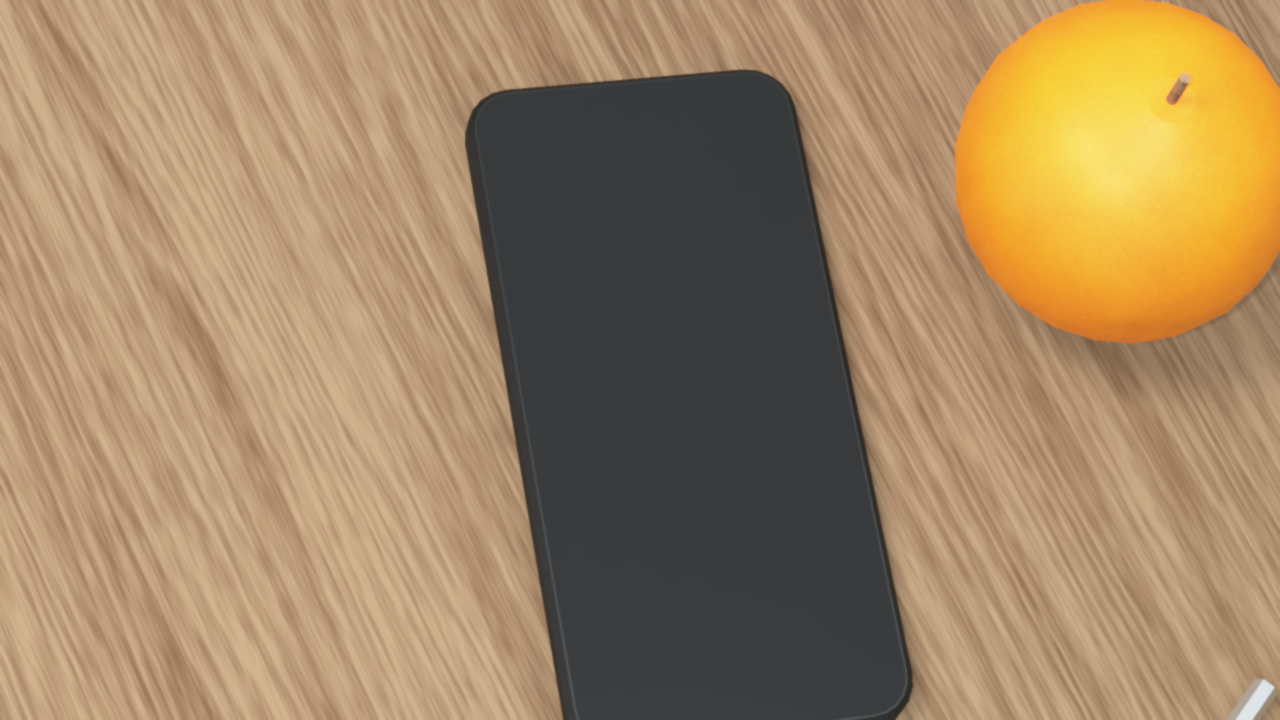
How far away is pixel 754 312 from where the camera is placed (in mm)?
829

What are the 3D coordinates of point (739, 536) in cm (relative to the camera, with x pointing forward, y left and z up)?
(80.7, -2.1, -3.8)

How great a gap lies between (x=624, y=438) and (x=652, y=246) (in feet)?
0.153

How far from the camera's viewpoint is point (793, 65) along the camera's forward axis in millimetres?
864

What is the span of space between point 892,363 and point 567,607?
9.9 centimetres

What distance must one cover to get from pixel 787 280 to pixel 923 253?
0.120 ft

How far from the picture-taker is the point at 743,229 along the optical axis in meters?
0.836

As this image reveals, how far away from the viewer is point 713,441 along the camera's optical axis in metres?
0.815

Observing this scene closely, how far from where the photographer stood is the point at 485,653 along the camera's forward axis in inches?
31.37

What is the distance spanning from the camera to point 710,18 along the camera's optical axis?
0.865 m

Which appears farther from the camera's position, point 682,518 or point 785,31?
point 785,31

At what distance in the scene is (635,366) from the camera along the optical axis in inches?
32.25

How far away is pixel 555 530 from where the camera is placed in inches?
31.55

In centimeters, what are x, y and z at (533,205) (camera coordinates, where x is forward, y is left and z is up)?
(83.0, 2.4, 3.4)

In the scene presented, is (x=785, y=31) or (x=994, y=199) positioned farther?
(x=785, y=31)

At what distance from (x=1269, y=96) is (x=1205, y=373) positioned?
0.241 ft

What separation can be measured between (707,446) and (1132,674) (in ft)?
0.346

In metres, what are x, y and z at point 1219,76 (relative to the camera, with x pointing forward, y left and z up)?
(0.800, -0.124, 0.061)

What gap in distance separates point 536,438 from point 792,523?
5.8 centimetres

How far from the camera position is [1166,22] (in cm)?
80.8
